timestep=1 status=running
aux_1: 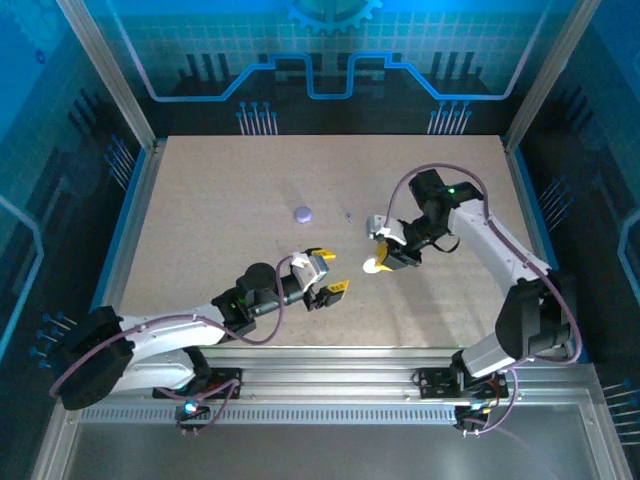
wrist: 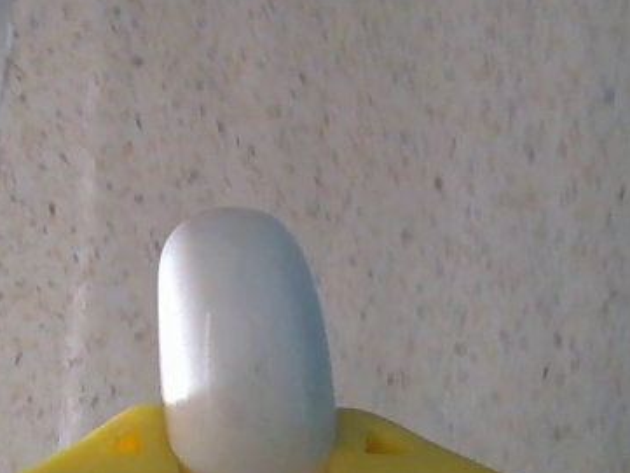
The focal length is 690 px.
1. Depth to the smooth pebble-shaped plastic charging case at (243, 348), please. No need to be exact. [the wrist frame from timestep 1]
0.08 m
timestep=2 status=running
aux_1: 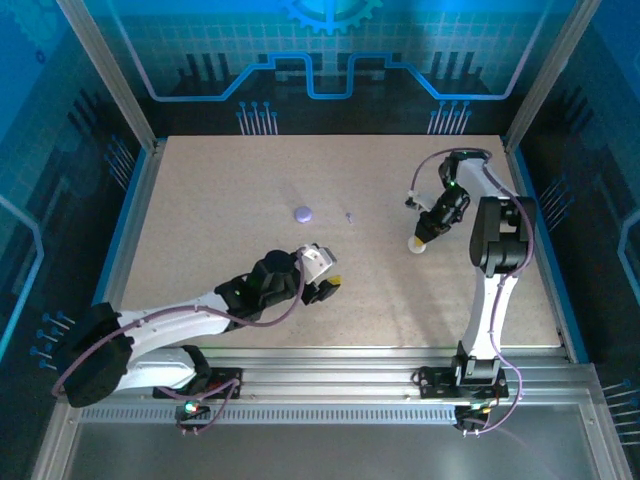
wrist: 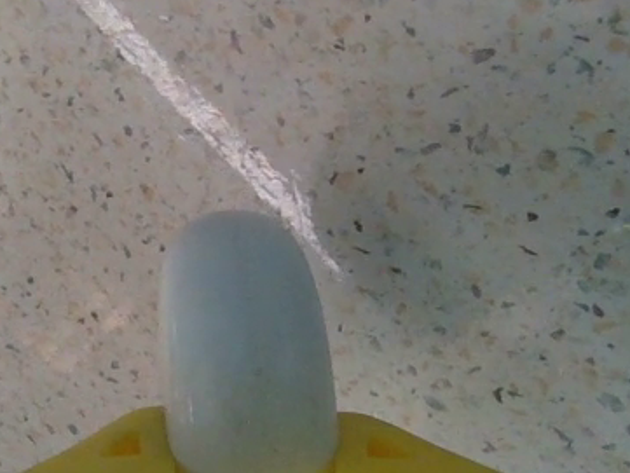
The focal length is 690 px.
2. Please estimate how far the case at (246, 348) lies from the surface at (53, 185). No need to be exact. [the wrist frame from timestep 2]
0.10 m
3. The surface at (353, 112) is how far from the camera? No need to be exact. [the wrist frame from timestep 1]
0.28 m
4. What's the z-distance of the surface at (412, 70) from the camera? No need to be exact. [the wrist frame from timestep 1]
0.28 m
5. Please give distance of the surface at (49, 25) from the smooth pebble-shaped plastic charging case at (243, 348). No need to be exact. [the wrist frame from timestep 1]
0.27 m
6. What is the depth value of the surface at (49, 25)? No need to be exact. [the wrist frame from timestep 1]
0.30 m
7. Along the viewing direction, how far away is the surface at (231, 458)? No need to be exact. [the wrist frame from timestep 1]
0.08 m
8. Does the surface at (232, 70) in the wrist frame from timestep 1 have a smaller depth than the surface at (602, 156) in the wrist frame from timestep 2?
no
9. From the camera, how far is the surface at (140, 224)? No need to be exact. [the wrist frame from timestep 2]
0.15 m
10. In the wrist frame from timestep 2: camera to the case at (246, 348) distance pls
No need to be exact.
0.08 m
